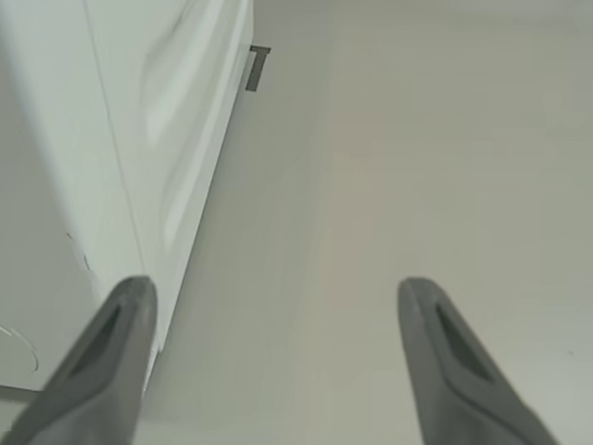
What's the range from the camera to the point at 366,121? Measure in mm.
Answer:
approx. 691 millimetres
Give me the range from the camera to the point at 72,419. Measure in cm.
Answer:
approx. 7.4 centimetres
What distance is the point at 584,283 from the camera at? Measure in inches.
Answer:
approx. 21.5 inches
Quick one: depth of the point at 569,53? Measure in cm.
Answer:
approx. 80.8 centimetres
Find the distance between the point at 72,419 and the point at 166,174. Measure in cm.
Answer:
approx. 33.9 centimetres
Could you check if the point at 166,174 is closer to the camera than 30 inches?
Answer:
yes
